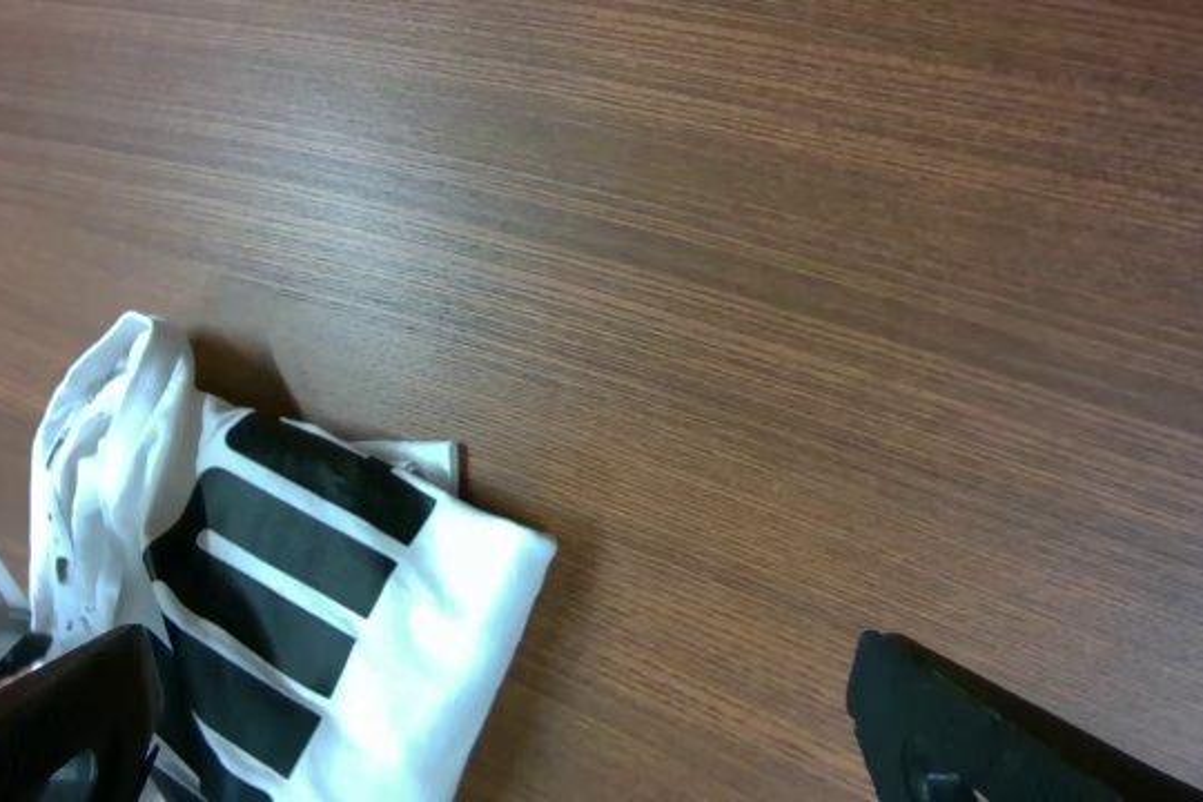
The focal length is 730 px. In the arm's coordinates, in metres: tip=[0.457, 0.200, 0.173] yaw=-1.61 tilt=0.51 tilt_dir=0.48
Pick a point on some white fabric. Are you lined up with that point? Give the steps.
White fabric: pixel (132, 426)
Where the gripper would land: (652, 499)
Offset right in the picture ≈ -0.195 m
Offset up in the picture ≈ 0.026 m
Picture right, in the arm's axes = (cos(yaw), sin(yaw)) = (cos(-1.61), sin(-1.61)) = (-0.039, -0.999)
Picture up, in the arm's axes = (-sin(yaw), cos(yaw)) = (0.999, -0.039)
Move = offset right × picture right + offset up × picture up = -0.195 × (-0.039, -0.999) + 0.026 × (0.999, -0.039) = (0.034, 0.194) m
Target = tip + move = (0.457, 0.200) + (0.034, 0.194) = (0.491, 0.394) m
Distance to move = √(0.034² + 0.194²) = 0.197 m
Lined up (within 0.02 m)? 0.197 ≥ 0.02, so no
